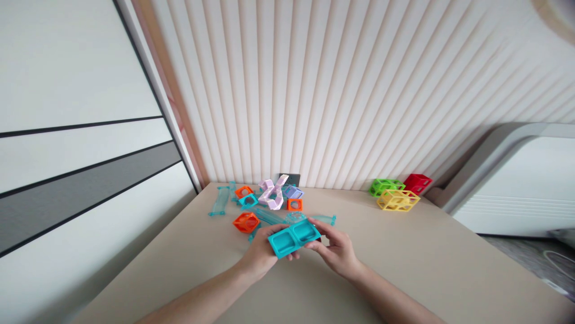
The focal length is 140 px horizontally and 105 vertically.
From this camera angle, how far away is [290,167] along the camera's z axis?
569mm

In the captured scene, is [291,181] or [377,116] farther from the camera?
[291,181]

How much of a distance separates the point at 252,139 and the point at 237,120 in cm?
9.8

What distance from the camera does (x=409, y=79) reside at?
361 millimetres

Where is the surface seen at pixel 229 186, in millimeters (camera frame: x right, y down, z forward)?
(-218, 152, 564)

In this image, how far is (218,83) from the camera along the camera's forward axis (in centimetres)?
39.2

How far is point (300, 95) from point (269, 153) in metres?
0.271

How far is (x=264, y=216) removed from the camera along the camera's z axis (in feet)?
1.406

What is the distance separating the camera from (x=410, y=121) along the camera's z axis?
43.1 centimetres

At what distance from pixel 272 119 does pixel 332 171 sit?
355 millimetres

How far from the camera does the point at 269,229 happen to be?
0.301 meters

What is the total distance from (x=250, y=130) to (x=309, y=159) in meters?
0.259

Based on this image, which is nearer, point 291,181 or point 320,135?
point 320,135

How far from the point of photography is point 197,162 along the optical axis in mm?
588

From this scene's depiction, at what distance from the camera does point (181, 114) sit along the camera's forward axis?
0.458 m

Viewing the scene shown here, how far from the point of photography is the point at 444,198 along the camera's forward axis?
21.69 inches

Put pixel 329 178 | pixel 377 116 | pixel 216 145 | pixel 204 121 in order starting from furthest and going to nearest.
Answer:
pixel 329 178 > pixel 216 145 > pixel 204 121 > pixel 377 116

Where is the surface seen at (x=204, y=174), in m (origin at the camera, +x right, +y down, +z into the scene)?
(-0.357, 0.099, 0.628)

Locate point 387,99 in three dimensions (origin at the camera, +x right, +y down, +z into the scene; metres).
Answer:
(0.295, -0.216, 0.394)

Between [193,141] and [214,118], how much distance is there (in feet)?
0.518

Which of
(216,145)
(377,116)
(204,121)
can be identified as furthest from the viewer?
(216,145)

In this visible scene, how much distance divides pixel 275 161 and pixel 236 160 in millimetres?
159
